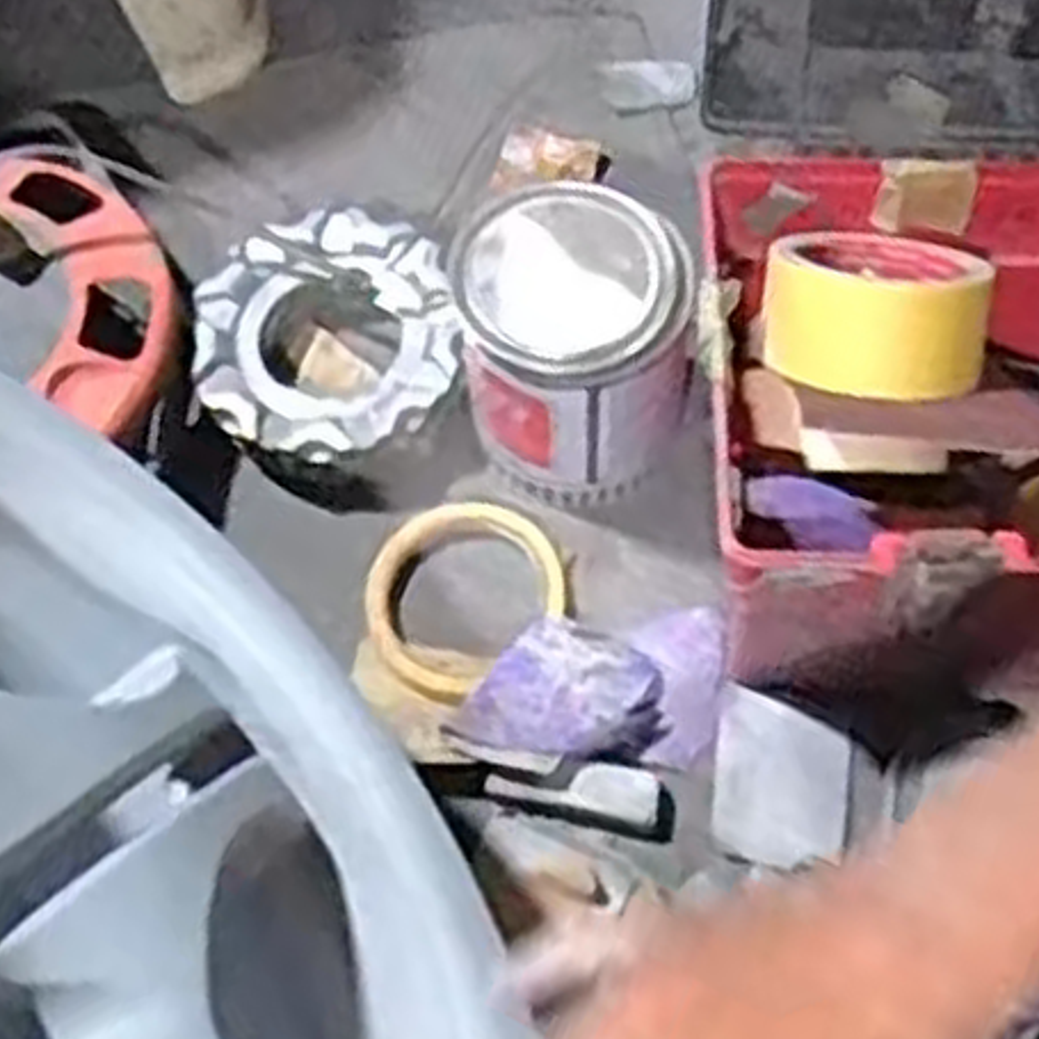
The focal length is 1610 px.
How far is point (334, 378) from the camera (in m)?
0.759
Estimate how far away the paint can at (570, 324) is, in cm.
73.5
